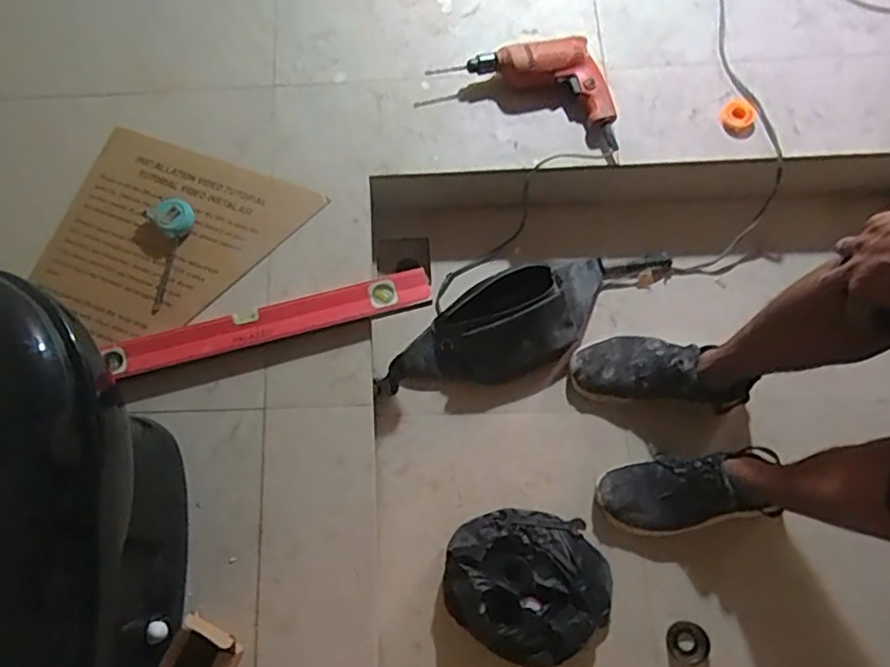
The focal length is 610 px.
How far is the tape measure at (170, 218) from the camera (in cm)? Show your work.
Edges: (157, 203), (188, 235)
True size: about 7.4 cm
Apparent size = sqrt((188 - 157)^2 + (235 - 203)^2) = 45 px
Depth = focal length * true size / apparent size = 610 * 7.4 / 45 = 100.3 cm
